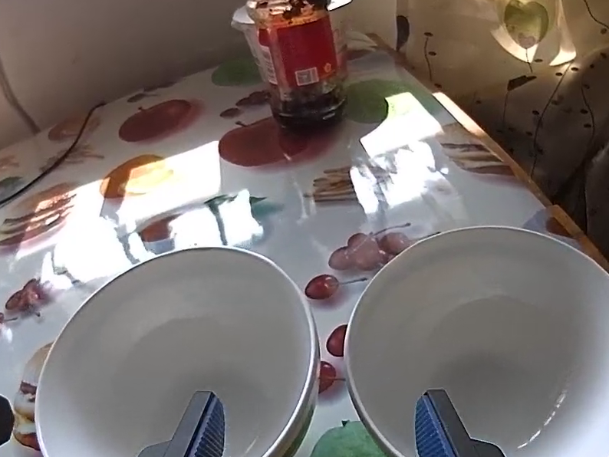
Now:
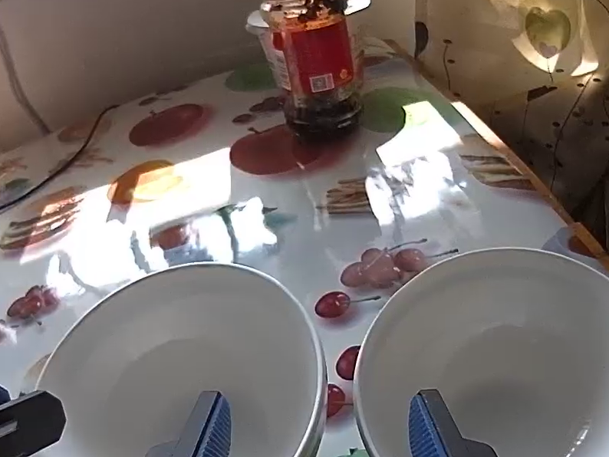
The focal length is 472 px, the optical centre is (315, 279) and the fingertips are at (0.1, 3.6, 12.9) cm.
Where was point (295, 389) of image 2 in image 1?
[287, 365]
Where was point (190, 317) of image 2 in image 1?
[187, 300]
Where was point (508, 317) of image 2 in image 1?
[487, 291]
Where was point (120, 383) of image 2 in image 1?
[122, 362]
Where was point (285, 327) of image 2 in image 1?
[278, 306]
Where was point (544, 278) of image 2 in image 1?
[521, 255]
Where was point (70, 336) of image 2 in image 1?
[72, 320]
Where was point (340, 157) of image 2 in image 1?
[325, 148]
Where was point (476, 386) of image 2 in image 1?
[459, 358]
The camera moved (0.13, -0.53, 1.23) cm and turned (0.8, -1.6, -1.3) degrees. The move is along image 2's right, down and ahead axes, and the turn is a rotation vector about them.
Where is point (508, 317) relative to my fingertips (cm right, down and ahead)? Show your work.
Same point in image 1: (487, 291)
Lens distortion: too large to triangulate
Depth by eye ≈ 16.9 cm
Right of the camera ≈ 7.3 cm
Down from the camera ≈ 1.5 cm
From the fingertips = (right, down, depth) − fingertips = (7.3, 1.5, 16.9) − (0.1, 3.6, 12.9) = (7.2, -2.1, 4.0) cm
Would the fingertips close on that exact spot? no
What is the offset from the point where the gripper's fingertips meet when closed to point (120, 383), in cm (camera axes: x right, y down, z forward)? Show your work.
Same point in image 1: (122, 362)
Lens distortion: too large to triangulate
Depth by eye ≈ 16.3 cm
Right of the camera ≈ -7.3 cm
Down from the camera ≈ 3.9 cm
From the fingertips = (right, down, depth) − fingertips = (-7.3, 3.9, 16.3) − (0.1, 3.6, 12.9) = (-7.4, 0.3, 3.4) cm
Would the fingertips close on that exact spot? no
